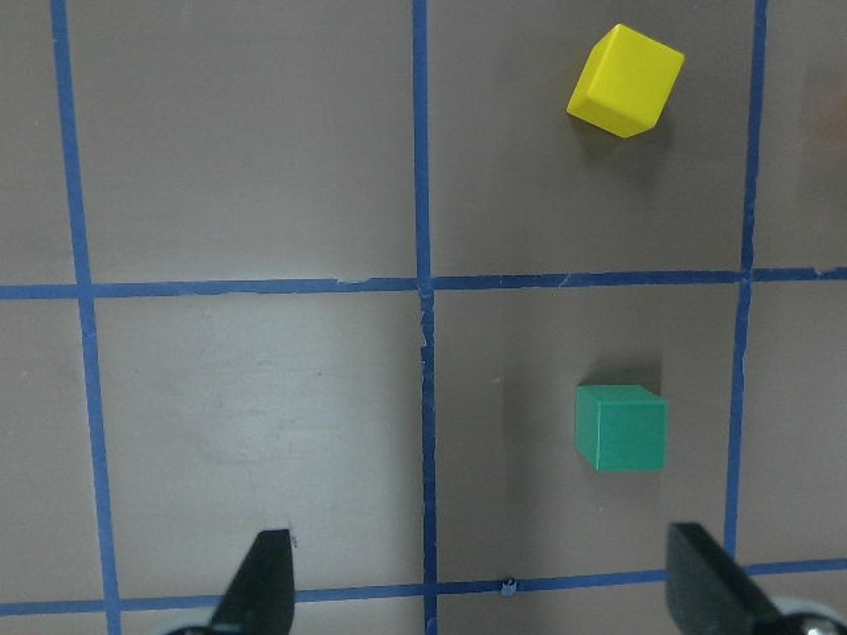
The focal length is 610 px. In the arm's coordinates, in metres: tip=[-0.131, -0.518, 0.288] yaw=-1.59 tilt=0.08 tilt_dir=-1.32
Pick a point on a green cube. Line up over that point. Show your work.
Green cube: pixel (622, 420)
Where the gripper would land: (416, 361)
Gap right in the picture ≈ 0.137 m
Gap up in the picture ≈ -0.037 m
Picture right, in the arm's axes = (cos(yaw), sin(yaw)) = (cos(-1.59), sin(-1.59)) = (-0.019, -1.000)
Picture up, in the arm's axes = (-sin(yaw), cos(yaw)) = (1.000, -0.019)
Move = gap right × picture right + gap up × picture up = 0.137 × (-0.019, -1.000) + (-0.037) × (1.000, -0.019) = (-0.040, -0.136) m
New position = tip + move = (-0.131, -0.518) + (-0.040, -0.136) = (-0.171, -0.654) m
Length of the move = √((-0.040)² + (-0.136)²) = 0.142 m
Lined up already (within 0.02 m)? 0.142 ≥ 0.02, so no
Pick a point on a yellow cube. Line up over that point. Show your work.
Yellow cube: pixel (630, 72)
Where the gripper would land: (416, 361)
Gap right in the picture ≈ 0.136 m
Gap up in the picture ≈ 0.190 m
Picture right, in the arm's axes = (cos(yaw), sin(yaw)) = (cos(-1.59), sin(-1.59)) = (-0.019, -1.000)
Picture up, in the arm's axes = (-sin(yaw), cos(yaw)) = (1.000, -0.019)
Move = gap right × picture right + gap up × picture up = 0.136 × (-0.019, -1.000) + 0.190 × (1.000, -0.019) = (0.187, -0.140) m
New position = tip + move = (-0.131, -0.518) + (0.187, -0.140) = (0.056, -0.658) m
Length of the move = √(0.187² + (-0.140)²) = 0.234 m
Lined up already (within 0.02 m)? 0.234 ≥ 0.02, so no
